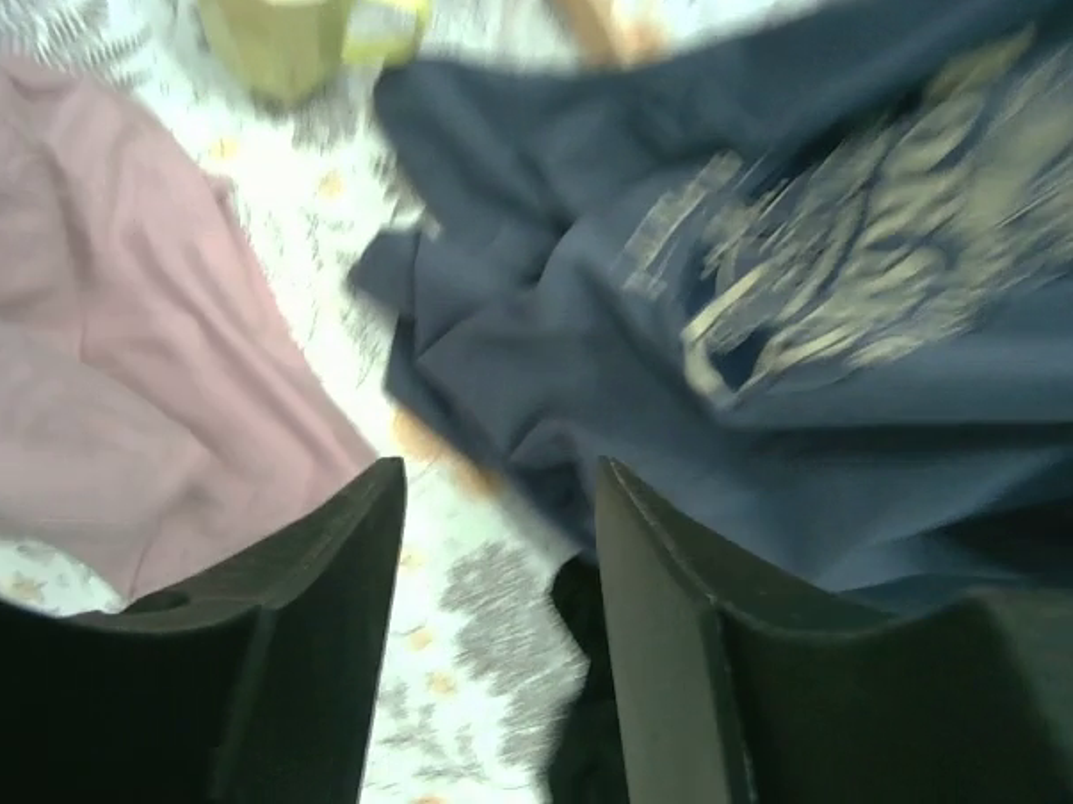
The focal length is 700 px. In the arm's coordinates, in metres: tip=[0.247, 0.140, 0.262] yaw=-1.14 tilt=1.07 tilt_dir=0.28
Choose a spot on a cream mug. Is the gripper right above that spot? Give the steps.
Cream mug: pixel (276, 8)
Where the gripper would land: (378, 497)
Error right in the picture ≈ -0.064 m
Error up in the picture ≈ 0.217 m
Picture right, in the arm's axes = (cos(yaw), sin(yaw)) = (cos(-1.14), sin(-1.14)) = (0.418, -0.909)
Picture up, in the arm's axes = (-sin(yaw), cos(yaw)) = (0.909, 0.418)
Move = error right × picture right + error up × picture up = -0.064 × (0.418, -0.909) + 0.217 × (0.909, 0.418) = (0.171, 0.149) m
Goal = tip + move = (0.247, 0.140) + (0.171, 0.149) = (0.418, 0.289) m
Distance to move = √(0.171² + 0.149²) = 0.227 m
Lined up (within 0.02 m)? 0.227 ≥ 0.02, so no
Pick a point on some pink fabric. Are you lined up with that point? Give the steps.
Pink fabric: pixel (134, 417)
Where the gripper would land: (378, 497)
Error right in the picture ≈ -0.121 m
Error up in the picture ≈ 0.035 m
Picture right, in the arm's axes = (cos(yaw), sin(yaw)) = (cos(-1.14), sin(-1.14)) = (0.418, -0.909)
Picture up, in the arm's axes = (-sin(yaw), cos(yaw)) = (0.909, 0.418)
Move = error right × picture right + error up × picture up = -0.121 × (0.418, -0.909) + 0.035 × (0.909, 0.418) = (-0.019, 0.125) m
Goal = tip + move = (0.247, 0.140) + (-0.019, 0.125) = (0.228, 0.265) m
Distance to move = √((-0.019)² + 0.125²) = 0.126 m
Lined up (within 0.02 m)? 0.126 ≥ 0.02, so no
